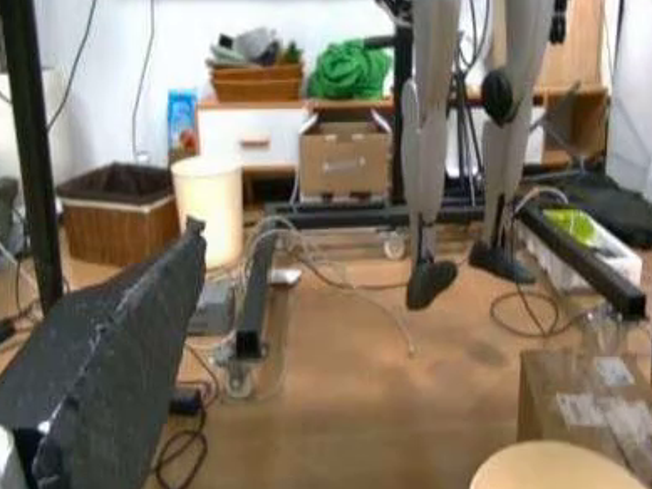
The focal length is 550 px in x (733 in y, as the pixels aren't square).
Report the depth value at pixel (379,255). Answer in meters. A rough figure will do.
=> 2.0m
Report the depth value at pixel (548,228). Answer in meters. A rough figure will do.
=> 1.7m
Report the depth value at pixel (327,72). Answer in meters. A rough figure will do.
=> 2.3m
